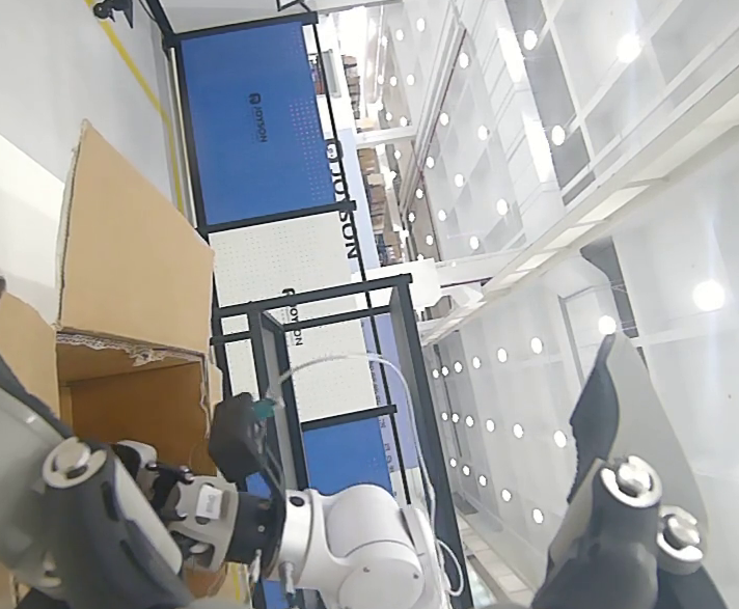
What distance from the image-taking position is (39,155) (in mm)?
1725

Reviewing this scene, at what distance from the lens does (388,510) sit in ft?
1.465

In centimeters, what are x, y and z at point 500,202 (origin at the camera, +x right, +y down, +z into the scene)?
(139.3, -107.7, 531.1)

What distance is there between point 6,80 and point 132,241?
1743mm

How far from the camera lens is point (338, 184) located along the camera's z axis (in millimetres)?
3585

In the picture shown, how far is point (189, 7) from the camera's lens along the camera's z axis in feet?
11.433

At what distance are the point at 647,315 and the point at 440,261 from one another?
200.5cm

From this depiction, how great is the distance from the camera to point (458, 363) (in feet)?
19.522

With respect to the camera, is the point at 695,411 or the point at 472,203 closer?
the point at 695,411

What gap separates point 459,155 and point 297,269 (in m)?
2.738

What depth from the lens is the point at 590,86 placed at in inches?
180.73

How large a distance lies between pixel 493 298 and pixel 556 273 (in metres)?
0.759

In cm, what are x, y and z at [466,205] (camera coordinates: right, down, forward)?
(105.3, -106.9, 544.2)

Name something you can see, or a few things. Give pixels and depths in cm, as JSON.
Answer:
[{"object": "box", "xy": [131, 259], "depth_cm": 35.3}]

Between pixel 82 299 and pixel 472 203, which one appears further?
pixel 472 203

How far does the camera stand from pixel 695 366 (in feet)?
14.069

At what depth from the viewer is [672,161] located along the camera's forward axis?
14.458 feet
